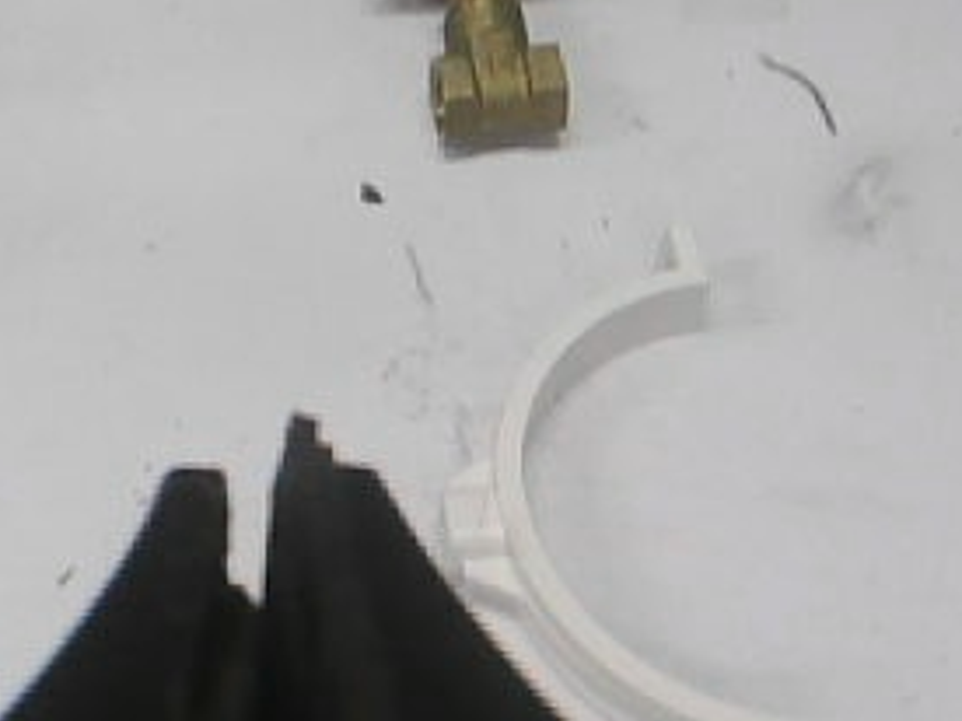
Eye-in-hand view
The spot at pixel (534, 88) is 2.0 cm above the work surface.
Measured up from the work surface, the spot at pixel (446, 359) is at 0.0 cm.
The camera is 34.1 cm above the work surface.
